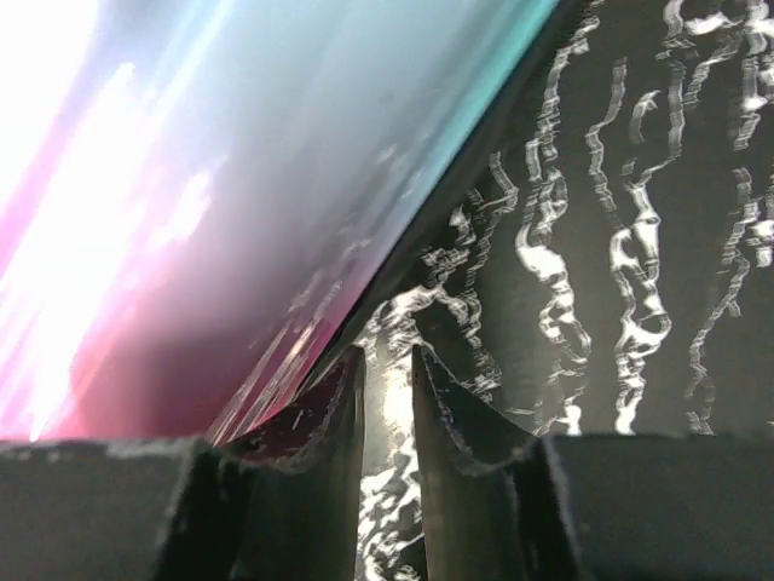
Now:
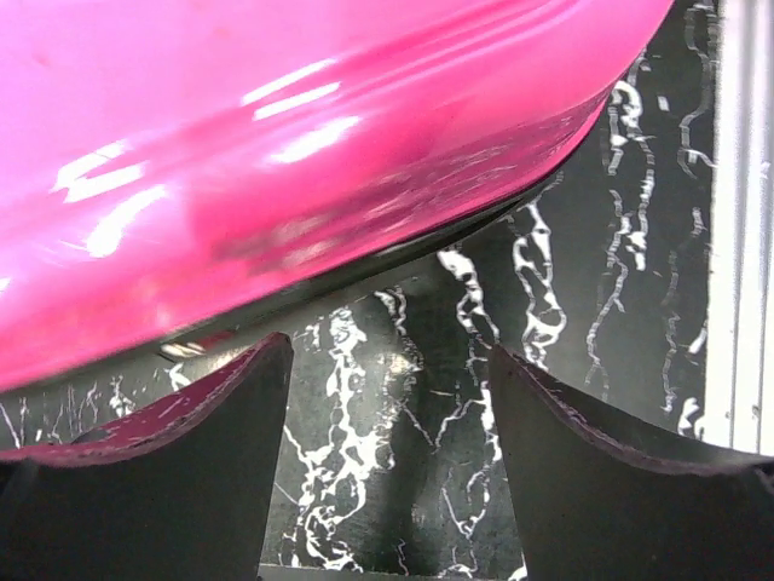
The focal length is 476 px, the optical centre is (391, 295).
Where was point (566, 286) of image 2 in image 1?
[674, 282]
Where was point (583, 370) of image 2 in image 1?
[683, 383]
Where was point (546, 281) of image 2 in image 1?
[649, 282]
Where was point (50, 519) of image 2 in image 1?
on the gripper
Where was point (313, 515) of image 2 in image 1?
[374, 543]
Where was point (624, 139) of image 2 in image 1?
[762, 101]
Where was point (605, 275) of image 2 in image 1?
[720, 273]
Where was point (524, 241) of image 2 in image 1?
[627, 235]
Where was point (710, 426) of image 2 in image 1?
out of view
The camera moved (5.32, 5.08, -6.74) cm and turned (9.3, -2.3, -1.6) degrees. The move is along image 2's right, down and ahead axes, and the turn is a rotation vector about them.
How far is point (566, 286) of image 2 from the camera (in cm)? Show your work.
Match in image 1: (674, 282)
Lens distortion: small
Without the rotation = (674, 282) rotated by (-9.3, 2.3, 1.6) degrees = (703, 369)
Shift in x = 703 - 566 = 137 px
Pixels from centre = 703 - 391 = 312 px
Depth = (focal length * move right - pixels from centre * move ahead) / shift = (476 * 5.32 - 312 * (-6.74)) / 137 = (2532.32 - (-2102.88)) / 137 = 4635.2 / 137 = 33.8 cm
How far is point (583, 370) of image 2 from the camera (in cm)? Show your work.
Match in image 1: (683, 383)
Lens distortion: small
Without the rotation = (683, 383) rotated by (-9.3, 2.3, 1.6) degrees = (721, 479)
Shift in x = 721 - 583 = 138 px
Pixels from centre = 721 - 391 = 330 px
Depth = (focal length * move right - pixels from centre * move ahead) / shift = (476 * 5.32 - 330 * (-6.74)) / 138 = (2532.32 - (-2224.2)) / 138 = 4756.52 / 138 = 34.5 cm
